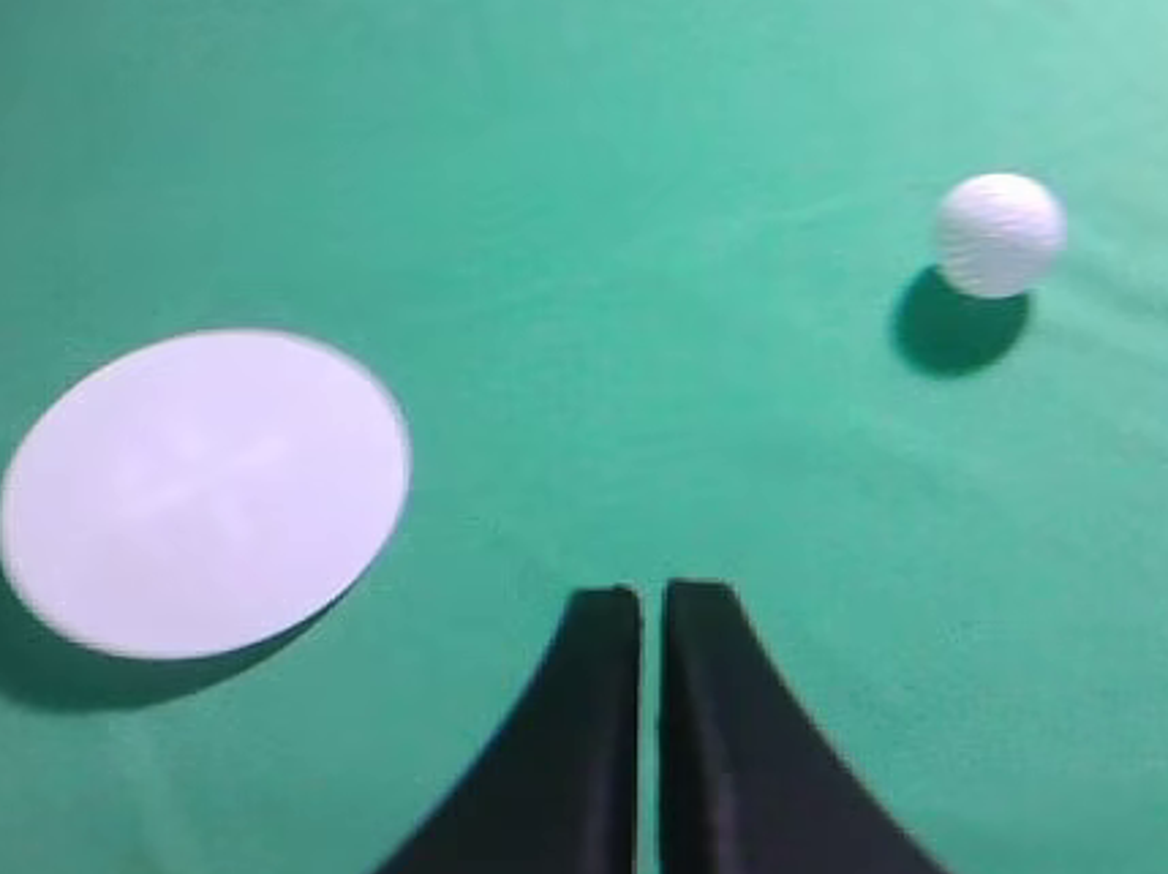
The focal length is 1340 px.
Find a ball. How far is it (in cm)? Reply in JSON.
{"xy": [997, 224], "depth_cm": 41.7}
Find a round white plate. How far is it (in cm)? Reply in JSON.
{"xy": [211, 488], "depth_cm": 41.0}
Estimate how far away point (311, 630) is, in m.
0.383
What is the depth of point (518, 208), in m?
0.493
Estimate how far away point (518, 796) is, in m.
0.082
